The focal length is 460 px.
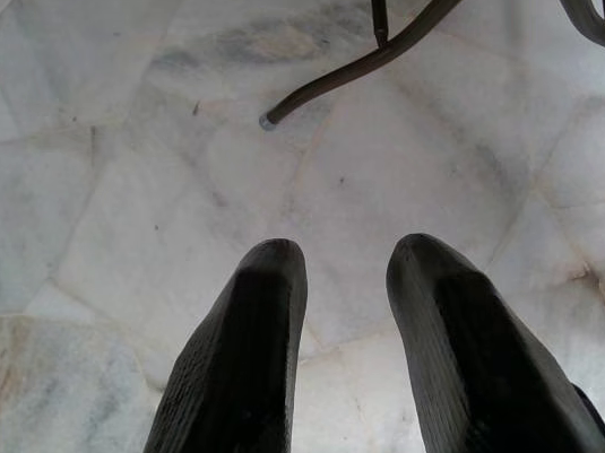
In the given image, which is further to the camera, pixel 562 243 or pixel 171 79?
pixel 171 79

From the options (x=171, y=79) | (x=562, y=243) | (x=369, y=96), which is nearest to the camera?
(x=562, y=243)

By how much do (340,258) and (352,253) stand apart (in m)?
0.019

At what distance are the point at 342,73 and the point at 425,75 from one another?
0.164 meters

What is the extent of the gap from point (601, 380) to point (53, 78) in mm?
1030

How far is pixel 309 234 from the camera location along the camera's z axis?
0.717m

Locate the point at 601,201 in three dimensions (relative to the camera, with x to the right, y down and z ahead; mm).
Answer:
(408, -34, 612)

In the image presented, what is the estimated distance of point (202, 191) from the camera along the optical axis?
2.540 feet

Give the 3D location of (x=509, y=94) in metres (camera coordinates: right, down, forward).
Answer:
(0.299, -0.191, 0.650)

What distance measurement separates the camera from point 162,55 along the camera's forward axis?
81.9cm

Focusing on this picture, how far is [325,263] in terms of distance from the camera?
707 mm

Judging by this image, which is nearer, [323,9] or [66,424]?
[323,9]

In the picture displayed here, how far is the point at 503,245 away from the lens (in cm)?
64.0

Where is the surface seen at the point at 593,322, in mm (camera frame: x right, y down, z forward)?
(391, 129, 602)

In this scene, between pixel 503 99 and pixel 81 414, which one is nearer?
pixel 503 99

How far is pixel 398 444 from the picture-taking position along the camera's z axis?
66.1 cm

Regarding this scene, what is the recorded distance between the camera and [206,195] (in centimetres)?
77.2

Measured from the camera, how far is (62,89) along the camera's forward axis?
869 mm

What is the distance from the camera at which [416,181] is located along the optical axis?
67.7 centimetres

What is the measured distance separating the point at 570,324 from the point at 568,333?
0.013m

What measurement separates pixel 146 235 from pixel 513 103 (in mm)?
625

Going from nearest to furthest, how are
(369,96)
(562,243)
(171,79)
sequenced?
(562,243), (369,96), (171,79)

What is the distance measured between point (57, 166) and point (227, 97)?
36.1 centimetres
